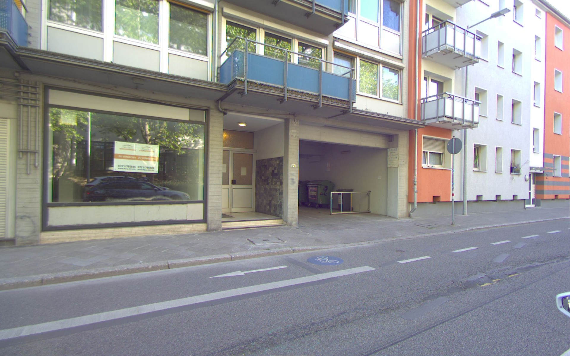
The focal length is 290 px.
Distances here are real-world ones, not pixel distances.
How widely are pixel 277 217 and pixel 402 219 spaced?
16.7 ft

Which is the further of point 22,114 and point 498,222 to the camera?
point 498,222

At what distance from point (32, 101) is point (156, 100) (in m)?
2.47

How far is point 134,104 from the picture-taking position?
7289 millimetres

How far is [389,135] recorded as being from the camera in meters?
12.6

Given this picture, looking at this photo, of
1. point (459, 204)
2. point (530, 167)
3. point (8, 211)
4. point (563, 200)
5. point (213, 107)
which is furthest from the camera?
point (563, 200)

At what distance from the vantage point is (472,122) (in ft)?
41.6

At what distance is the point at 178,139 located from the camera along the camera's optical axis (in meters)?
11.7

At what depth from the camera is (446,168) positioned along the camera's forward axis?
13576mm

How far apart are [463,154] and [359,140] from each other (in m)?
5.89

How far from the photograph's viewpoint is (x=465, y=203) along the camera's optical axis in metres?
14.8

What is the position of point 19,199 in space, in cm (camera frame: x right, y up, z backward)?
(-563, -40, -615)

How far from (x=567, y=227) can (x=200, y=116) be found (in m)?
13.2

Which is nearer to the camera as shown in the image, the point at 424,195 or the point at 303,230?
the point at 303,230

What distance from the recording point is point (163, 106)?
7.61 m

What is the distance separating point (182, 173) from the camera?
10.9 m

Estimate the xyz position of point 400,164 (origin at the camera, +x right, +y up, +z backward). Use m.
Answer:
(4.76, 0.63, -12.22)

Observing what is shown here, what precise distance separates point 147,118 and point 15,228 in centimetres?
360

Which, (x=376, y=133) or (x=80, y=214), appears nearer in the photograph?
(x=80, y=214)

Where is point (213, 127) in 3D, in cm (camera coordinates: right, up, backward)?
(-207, 141, -820)

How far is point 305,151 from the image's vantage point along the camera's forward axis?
52.6 feet

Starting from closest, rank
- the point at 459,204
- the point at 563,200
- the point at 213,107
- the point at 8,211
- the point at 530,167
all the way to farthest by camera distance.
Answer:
the point at 8,211, the point at 213,107, the point at 459,204, the point at 530,167, the point at 563,200

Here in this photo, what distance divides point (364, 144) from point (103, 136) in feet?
40.5
